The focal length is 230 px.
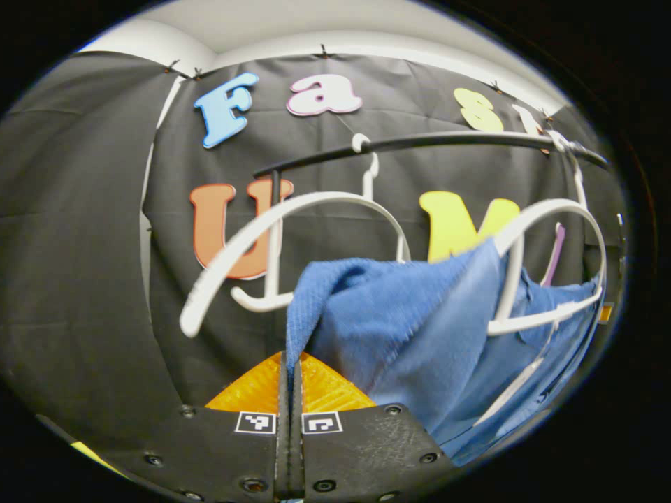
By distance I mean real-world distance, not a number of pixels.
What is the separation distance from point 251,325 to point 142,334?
13.91 inches

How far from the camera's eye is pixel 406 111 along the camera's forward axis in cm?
52.0

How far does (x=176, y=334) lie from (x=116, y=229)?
1.356 feet

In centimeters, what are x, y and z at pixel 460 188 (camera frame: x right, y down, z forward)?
(34.3, -18.9, 51.3)

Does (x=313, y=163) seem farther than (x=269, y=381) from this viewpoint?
Yes

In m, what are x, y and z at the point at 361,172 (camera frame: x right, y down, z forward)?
(0.071, -0.223, 0.531)

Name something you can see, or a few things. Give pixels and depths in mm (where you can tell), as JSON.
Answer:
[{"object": "white plastic hanger", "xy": [511, 279]}, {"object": "black rail", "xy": [441, 142], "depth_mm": 184}, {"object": "blue garment", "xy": [405, 328]}]

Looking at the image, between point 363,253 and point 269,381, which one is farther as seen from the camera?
point 363,253

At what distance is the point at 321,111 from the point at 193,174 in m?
0.425

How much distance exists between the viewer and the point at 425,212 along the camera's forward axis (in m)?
0.521

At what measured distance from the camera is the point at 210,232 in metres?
0.503

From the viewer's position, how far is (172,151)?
1.605 feet

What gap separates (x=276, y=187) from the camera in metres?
0.335

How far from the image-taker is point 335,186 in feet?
1.741

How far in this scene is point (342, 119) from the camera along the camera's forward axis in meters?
0.528

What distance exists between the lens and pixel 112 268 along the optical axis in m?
0.362

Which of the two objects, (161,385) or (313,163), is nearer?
(313,163)

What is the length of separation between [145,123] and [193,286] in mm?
628
